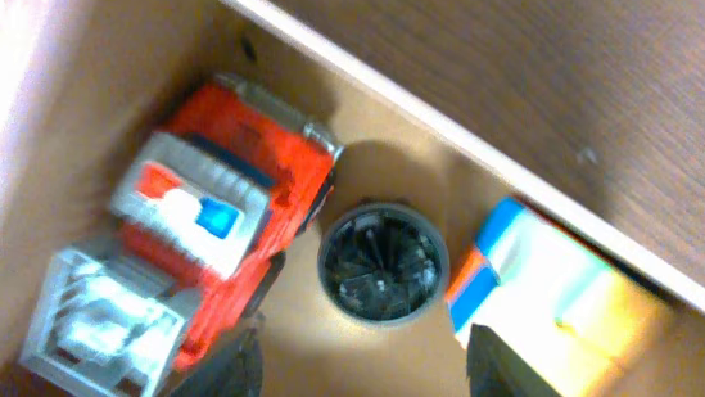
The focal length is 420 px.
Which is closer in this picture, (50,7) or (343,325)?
(50,7)

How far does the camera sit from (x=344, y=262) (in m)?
0.17

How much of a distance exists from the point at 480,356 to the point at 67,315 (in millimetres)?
112

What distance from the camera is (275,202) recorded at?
12.2cm

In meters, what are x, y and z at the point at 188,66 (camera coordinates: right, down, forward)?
(-0.055, -0.045, 0.140)

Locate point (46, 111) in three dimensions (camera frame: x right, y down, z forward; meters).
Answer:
(-0.068, -0.020, 0.092)

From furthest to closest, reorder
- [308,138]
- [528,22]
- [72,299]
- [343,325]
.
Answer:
[343,325] → [528,22] → [308,138] → [72,299]

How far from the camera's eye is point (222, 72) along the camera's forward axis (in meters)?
0.17

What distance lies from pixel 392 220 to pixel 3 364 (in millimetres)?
144

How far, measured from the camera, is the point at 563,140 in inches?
6.86

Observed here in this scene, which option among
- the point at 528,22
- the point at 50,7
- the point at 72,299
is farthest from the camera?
the point at 528,22

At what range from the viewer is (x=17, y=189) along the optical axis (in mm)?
98

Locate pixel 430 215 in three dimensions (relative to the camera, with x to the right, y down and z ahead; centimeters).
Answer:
(3.5, 0.7, 18.4)

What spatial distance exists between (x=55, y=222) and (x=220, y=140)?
5.2cm

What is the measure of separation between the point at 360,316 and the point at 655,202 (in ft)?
0.45

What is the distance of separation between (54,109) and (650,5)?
0.669ft

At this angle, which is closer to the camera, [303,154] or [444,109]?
[303,154]

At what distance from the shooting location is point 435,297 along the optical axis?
0.539ft

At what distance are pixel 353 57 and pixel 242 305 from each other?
109 millimetres

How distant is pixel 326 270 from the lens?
166mm

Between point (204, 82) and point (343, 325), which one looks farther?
point (343, 325)

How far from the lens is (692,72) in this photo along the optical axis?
165 mm

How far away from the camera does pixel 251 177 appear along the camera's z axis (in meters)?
0.12
